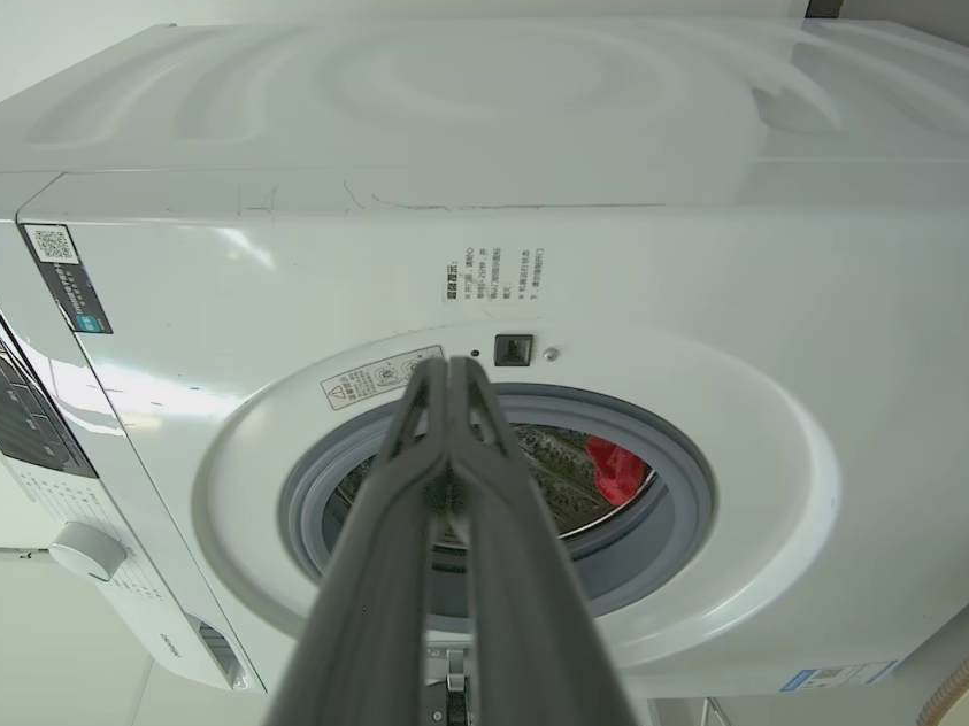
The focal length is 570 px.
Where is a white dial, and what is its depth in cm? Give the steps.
Pixel: (90, 553)
Edge pixels: (58, 533), (117, 570)
Size in the image = √((117 - 58)² + (570 - 533)²) = 70 px
True size ≈ 5.3 cm
Distance from the camera = focal length × true size / size in the image = 570 × 5.3 / 70 = 43.2 cm
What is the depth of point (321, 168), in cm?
29.5
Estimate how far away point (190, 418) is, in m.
0.35
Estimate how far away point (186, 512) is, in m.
0.41
